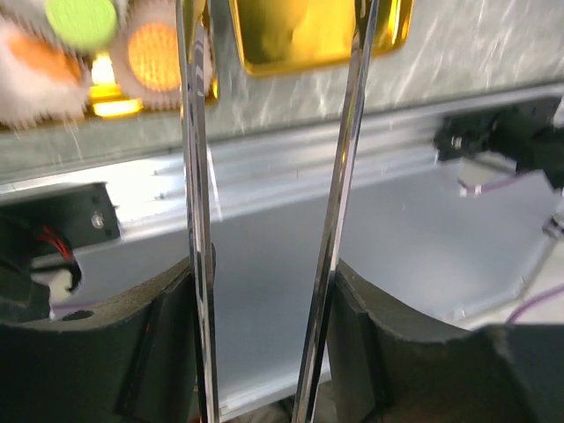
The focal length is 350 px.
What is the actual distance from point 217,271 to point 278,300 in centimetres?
12.5

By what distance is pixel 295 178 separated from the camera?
1.348 feet

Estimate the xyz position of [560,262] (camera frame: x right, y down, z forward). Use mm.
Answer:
(684, 118, 832)

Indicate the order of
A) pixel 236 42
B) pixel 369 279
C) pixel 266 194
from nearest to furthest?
pixel 236 42
pixel 266 194
pixel 369 279

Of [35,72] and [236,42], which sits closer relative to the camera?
[35,72]

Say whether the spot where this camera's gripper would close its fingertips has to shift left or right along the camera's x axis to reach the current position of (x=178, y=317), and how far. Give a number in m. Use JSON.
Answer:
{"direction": "left", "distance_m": 0.023}

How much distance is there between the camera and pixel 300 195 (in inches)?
16.82

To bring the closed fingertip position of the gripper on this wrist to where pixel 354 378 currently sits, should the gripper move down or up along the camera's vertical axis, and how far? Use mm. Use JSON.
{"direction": "down", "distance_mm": 21}

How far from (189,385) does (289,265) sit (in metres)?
0.382

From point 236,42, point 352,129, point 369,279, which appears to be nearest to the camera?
point 352,129

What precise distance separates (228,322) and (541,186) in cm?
59.2

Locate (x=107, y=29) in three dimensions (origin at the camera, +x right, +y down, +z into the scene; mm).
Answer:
(-123, -131, 242)

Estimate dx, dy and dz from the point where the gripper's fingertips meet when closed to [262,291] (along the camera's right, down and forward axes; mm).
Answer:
(-21, 95, 351)

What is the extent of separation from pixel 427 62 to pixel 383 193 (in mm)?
171

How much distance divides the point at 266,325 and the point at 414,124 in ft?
1.207

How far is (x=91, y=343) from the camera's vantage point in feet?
0.178

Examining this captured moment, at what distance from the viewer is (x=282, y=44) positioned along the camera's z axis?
1.047 ft

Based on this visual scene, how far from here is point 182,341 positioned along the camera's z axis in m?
0.104

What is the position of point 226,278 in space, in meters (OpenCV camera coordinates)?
(-0.072, 0.087, 0.462)

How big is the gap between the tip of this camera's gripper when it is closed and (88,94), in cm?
21.4

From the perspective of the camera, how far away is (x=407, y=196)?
49.7 cm

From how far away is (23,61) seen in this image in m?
0.234

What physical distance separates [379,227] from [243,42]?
32.5 centimetres

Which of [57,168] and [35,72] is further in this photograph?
[57,168]

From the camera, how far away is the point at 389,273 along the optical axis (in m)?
0.590

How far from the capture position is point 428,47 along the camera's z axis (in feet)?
1.234

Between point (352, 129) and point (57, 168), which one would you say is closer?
point (352, 129)
